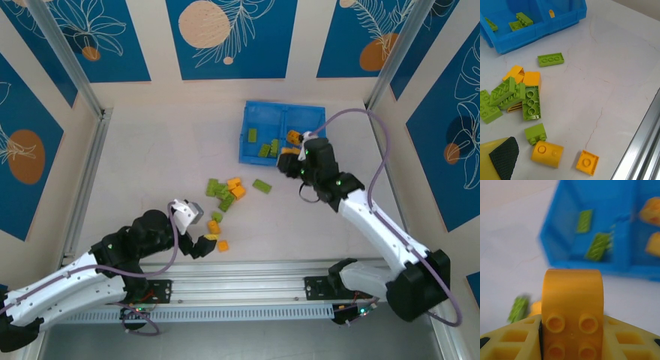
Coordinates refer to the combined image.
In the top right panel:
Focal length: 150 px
Measured at the fingertips, my distance to the orange round lego seen at <546, 153> is 16.7 cm.
I need to move sideways to line up with the orange square lego seen at <587, 162>, and the move is 0.1 cm left.
The distance from the camera to the orange square lego seen at <587, 162> comes out to 24.9 cm.
